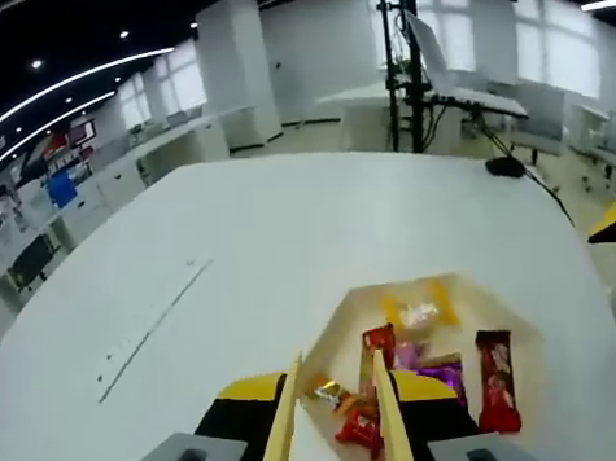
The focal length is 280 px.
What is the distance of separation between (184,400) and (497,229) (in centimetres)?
45.9

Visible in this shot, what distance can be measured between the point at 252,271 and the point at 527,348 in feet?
1.116

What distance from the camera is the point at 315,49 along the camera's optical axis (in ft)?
12.366

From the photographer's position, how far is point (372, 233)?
385mm

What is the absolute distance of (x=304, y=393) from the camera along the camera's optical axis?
0.620 feet

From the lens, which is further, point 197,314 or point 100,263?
point 100,263

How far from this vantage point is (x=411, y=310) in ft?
0.741

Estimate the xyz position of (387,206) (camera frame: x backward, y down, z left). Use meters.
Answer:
(-0.444, -0.041, -0.131)

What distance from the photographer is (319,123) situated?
4.613m

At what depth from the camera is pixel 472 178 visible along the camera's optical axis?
48.5 cm

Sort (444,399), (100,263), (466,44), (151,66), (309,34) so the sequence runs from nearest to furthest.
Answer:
(444,399), (100,263), (466,44), (309,34), (151,66)

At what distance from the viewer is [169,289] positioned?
0.369m

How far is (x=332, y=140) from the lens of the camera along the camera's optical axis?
3.602 m

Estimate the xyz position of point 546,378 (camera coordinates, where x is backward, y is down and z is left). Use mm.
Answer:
(-149, 130, -215)

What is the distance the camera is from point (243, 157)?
148.65 inches

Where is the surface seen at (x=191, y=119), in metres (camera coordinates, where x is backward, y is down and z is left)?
(-4.037, -1.877, 1.967)

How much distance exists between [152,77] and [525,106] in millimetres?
6263

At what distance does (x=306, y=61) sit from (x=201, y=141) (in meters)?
2.499

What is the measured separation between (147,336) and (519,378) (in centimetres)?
42.0

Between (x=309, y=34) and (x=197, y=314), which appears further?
(x=309, y=34)

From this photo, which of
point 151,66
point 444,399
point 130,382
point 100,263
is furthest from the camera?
point 151,66

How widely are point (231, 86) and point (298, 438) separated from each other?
438.8cm

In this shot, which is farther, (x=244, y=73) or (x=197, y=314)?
(x=244, y=73)
